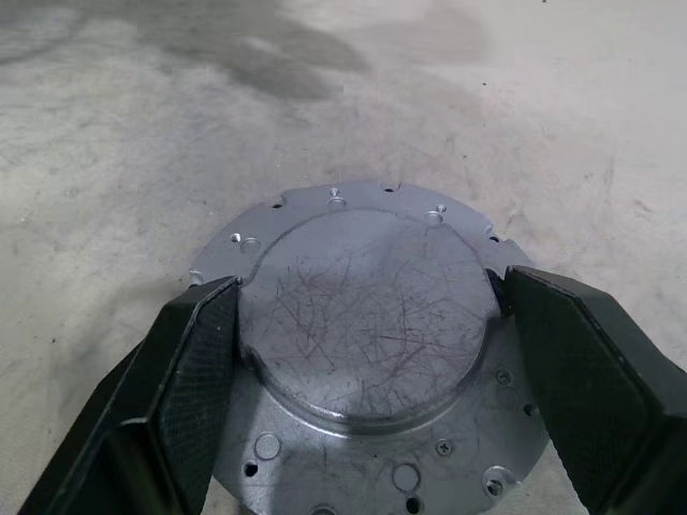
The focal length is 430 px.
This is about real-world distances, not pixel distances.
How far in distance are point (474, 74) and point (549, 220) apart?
0.10m

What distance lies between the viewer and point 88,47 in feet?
0.75

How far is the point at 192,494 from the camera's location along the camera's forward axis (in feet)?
0.22

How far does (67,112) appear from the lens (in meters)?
0.20

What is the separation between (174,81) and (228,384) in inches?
6.92

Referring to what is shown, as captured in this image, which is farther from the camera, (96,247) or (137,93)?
(137,93)

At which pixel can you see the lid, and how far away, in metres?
[366,322], 0.094 metres

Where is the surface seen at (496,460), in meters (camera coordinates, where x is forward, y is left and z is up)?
(0.080, -0.030, -0.039)

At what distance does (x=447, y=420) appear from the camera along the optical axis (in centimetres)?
8.4

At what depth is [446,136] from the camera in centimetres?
18.4

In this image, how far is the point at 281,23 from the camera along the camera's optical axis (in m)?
0.24

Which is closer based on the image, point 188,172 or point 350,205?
point 350,205

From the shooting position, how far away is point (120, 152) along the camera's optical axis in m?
0.18

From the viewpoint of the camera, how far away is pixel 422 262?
10.4cm

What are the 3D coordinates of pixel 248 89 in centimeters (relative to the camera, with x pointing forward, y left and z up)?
(20.5, 4.4, 8.2)

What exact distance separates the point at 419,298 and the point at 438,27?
20.5cm

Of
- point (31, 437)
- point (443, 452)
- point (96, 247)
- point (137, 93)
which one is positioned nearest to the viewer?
point (443, 452)

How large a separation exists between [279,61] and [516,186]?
0.14m
